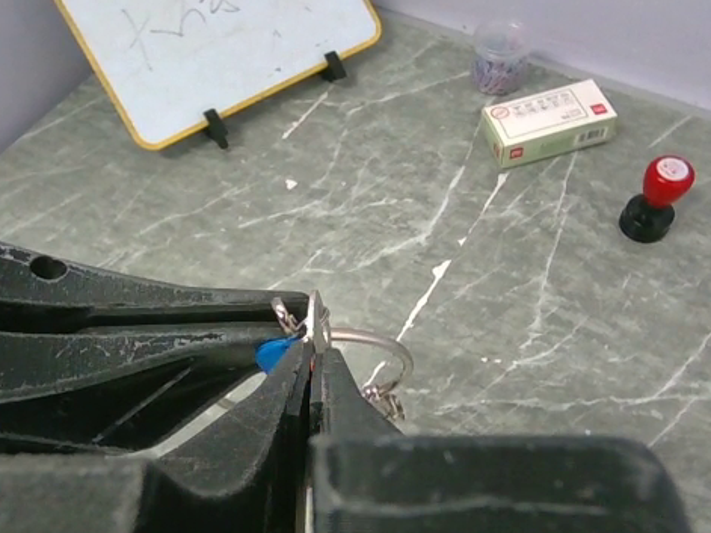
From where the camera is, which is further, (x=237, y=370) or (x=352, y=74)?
(x=352, y=74)

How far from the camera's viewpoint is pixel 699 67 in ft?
1.953

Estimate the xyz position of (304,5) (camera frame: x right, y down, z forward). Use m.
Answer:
(-0.056, -0.284, 0.652)

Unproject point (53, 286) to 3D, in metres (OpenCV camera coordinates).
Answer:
(-0.084, 0.005, 0.162)

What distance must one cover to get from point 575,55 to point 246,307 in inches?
23.72

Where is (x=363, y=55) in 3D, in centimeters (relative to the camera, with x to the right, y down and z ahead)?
(0.8, -24.4, 69.4)

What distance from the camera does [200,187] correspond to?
1.986 feet

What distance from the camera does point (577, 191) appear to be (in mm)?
563

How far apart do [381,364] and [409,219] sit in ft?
0.489

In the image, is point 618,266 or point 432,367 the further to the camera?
point 618,266

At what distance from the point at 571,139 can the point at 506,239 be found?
0.400 ft

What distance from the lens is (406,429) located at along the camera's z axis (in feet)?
1.489

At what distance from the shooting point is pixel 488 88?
0.639 metres

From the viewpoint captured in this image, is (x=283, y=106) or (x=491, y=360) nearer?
(x=491, y=360)

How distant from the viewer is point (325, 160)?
61.0cm

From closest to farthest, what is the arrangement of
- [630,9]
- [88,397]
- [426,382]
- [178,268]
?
1. [88,397]
2. [426,382]
3. [178,268]
4. [630,9]

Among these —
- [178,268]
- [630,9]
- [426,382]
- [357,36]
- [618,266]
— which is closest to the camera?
[426,382]

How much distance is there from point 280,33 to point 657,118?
1.309 ft

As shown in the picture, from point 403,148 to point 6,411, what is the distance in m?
0.500

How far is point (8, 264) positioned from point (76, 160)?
1.783ft

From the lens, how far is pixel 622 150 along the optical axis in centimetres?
58.5

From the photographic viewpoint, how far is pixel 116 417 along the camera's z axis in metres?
0.189

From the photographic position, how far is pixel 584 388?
46.0 centimetres
